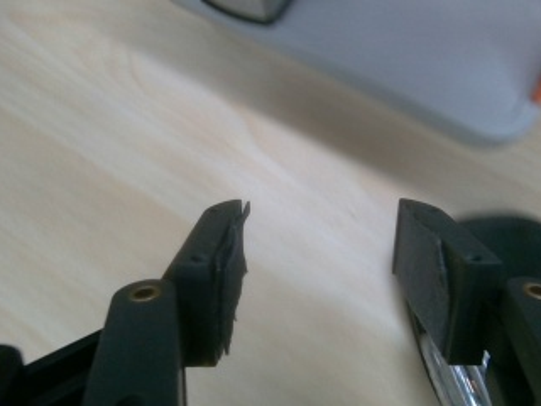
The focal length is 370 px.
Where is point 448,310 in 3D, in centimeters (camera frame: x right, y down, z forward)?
(3.6, 2.2, 7.3)

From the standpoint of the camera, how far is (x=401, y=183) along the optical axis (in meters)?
0.18

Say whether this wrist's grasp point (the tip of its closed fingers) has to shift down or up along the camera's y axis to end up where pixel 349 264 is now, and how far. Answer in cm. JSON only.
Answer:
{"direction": "down", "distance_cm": 2.3}

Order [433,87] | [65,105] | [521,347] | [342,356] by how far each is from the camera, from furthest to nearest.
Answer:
[65,105] → [433,87] → [342,356] → [521,347]

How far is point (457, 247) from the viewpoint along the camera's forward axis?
7.3 cm

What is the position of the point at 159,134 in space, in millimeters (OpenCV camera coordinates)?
(-60, -37, 203)

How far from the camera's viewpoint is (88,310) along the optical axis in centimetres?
17.7

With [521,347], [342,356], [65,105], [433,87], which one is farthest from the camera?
[65,105]

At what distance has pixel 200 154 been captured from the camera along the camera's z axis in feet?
0.65

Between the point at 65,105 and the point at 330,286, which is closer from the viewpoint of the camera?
the point at 330,286

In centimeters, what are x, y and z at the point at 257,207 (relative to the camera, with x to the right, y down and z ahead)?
(-0.6, 0.2, 18.6)

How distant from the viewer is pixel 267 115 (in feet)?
0.66

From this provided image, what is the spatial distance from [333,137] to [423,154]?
0.05m

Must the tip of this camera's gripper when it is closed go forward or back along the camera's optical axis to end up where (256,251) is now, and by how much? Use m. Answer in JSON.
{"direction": "forward", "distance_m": 0.067}

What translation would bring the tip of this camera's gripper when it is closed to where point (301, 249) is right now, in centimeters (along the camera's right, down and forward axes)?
(0.1, 1.6, 6.6)

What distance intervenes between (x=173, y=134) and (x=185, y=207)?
43mm

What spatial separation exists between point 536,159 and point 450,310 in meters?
0.15

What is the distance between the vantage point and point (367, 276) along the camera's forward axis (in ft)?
0.56

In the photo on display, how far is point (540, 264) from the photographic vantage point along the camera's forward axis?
0.513ft

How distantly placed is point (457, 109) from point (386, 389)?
0.454ft

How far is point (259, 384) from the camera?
161mm

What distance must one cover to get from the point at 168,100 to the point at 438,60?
0.488 feet

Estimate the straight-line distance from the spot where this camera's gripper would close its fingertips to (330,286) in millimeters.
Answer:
69

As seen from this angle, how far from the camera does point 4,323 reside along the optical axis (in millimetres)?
177

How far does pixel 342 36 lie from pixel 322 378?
0.17 meters

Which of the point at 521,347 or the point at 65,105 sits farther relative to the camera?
the point at 65,105
